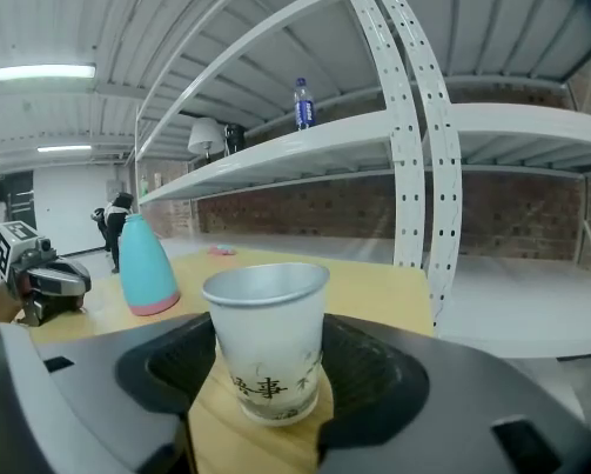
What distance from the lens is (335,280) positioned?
0.30 meters

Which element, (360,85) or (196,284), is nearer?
(196,284)

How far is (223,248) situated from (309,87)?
87.9 centimetres

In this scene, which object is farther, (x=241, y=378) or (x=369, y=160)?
(x=369, y=160)

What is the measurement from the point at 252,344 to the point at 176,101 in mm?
1072

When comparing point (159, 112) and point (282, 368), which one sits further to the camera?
point (159, 112)

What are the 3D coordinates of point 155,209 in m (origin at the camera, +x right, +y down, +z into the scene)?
(-2.538, -0.476, 2.638)

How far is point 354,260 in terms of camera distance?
65.8 cm

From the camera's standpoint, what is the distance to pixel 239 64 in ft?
1.63

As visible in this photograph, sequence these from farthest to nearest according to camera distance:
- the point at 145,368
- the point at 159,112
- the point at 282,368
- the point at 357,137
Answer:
1. the point at 159,112
2. the point at 357,137
3. the point at 282,368
4. the point at 145,368

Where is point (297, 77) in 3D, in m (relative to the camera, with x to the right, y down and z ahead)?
(0.034, -0.728, 0.646)

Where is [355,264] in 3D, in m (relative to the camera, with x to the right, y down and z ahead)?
(0.126, 0.057, 0.370)

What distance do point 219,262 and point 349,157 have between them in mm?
475

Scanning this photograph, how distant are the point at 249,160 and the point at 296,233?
795 millimetres

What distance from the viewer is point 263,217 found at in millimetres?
1342

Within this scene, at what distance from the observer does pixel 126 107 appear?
1.76 metres

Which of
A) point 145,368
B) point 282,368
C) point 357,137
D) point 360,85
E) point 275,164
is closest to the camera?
point 145,368

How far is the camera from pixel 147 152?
3.592 feet

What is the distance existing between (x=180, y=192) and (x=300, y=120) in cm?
84.3

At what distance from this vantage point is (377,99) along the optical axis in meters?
0.78

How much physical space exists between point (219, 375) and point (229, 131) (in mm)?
769

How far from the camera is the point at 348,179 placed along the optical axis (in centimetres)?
96.6

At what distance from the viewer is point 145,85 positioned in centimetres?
152.3
